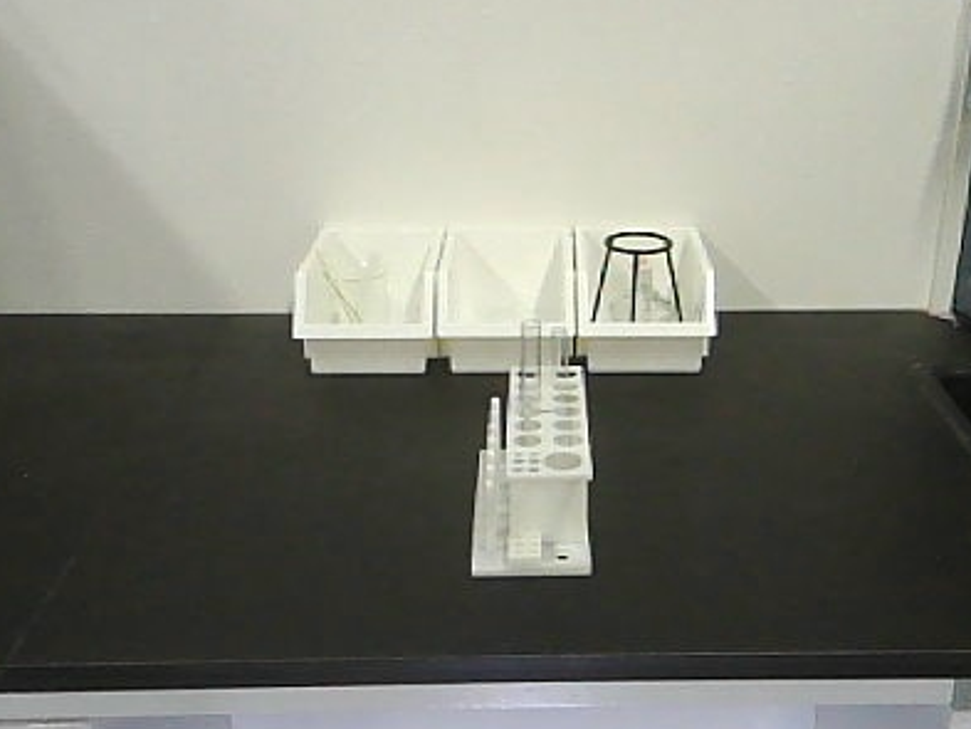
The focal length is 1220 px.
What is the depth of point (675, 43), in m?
1.43
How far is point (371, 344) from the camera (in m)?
1.35
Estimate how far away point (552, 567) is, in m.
1.00
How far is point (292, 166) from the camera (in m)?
1.49
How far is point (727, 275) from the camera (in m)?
1.54
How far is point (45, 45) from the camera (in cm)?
144.5
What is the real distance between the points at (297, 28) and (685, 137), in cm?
47.7
